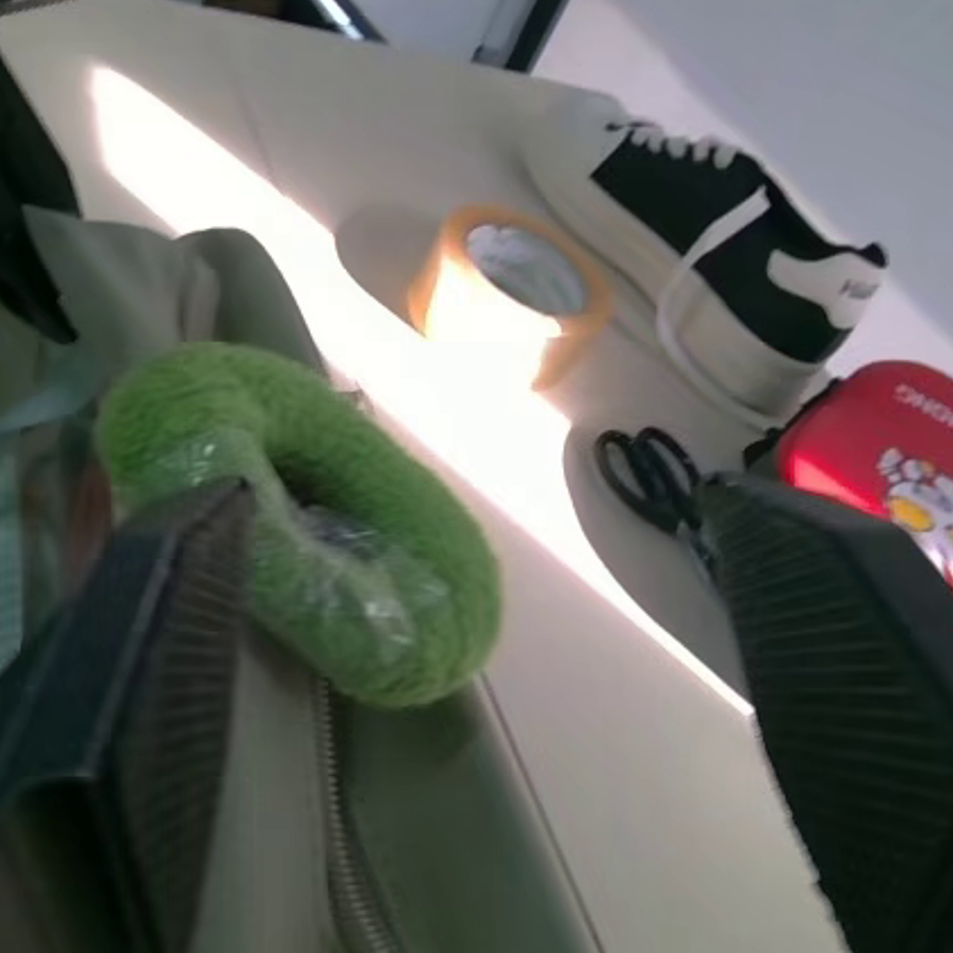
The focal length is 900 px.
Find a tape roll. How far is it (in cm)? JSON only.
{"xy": [528, 308], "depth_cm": 44.5}
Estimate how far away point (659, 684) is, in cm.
38.2
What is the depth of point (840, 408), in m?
0.454
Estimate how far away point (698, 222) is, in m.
0.530
